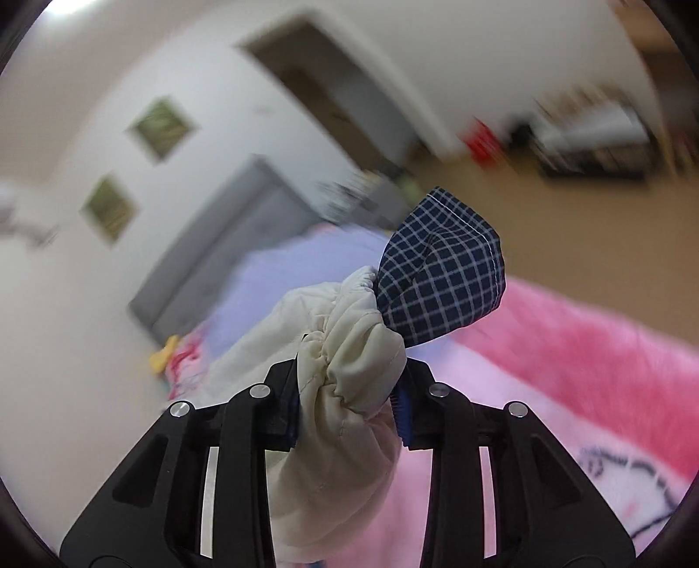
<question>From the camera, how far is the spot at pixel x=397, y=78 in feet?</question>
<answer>I'd estimate 6.4 ft.</answer>
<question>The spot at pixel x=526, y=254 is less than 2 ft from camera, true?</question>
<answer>No.</answer>
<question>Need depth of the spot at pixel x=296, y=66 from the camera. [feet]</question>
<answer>It's about 7.3 ft away.</answer>
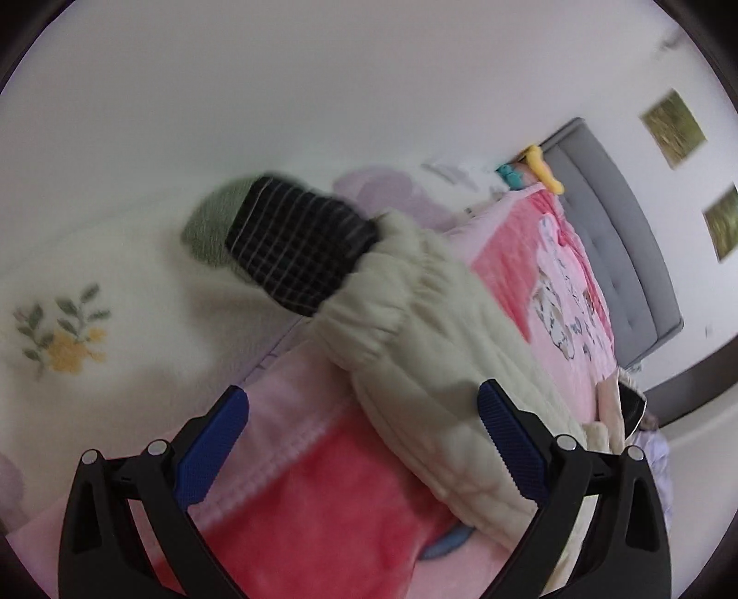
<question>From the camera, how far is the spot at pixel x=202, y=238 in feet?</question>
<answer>I'd estimate 0.6 ft.</answer>
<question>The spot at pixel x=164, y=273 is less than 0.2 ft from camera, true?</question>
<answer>No.</answer>
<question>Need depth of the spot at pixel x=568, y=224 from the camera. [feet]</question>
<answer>It's about 3.7 ft away.</answer>
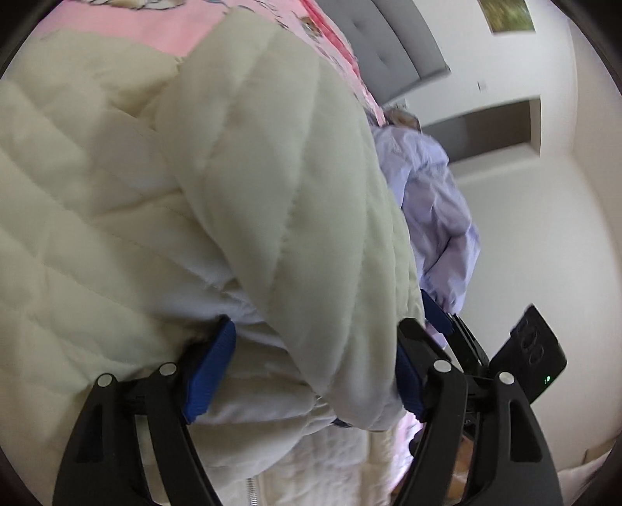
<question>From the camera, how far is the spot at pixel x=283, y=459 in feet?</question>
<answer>I'd estimate 0.6 ft.</answer>
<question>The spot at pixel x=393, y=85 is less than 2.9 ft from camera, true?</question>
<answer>No.</answer>
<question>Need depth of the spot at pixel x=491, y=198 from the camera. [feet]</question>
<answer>It's about 6.5 ft away.</answer>
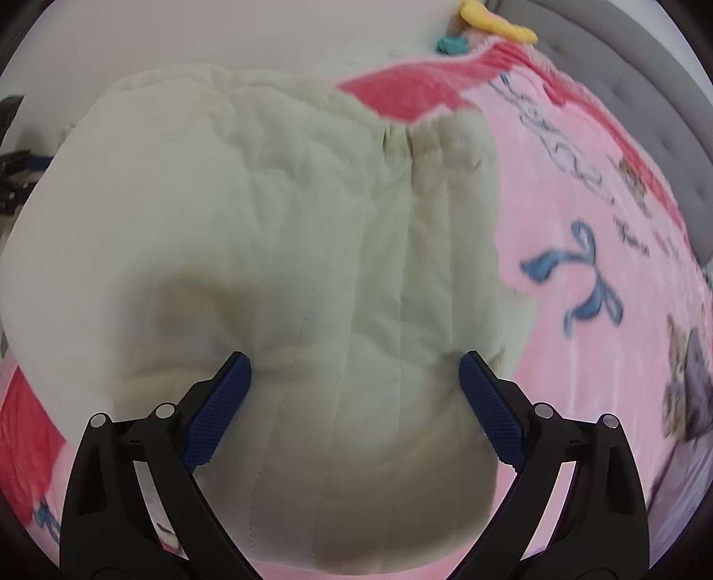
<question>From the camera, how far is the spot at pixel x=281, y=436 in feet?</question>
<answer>I'd estimate 0.3 ft.</answer>
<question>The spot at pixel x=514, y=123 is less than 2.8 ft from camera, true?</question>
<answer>Yes.</answer>
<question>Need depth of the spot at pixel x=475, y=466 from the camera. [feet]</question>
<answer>It's about 0.3 ft away.</answer>
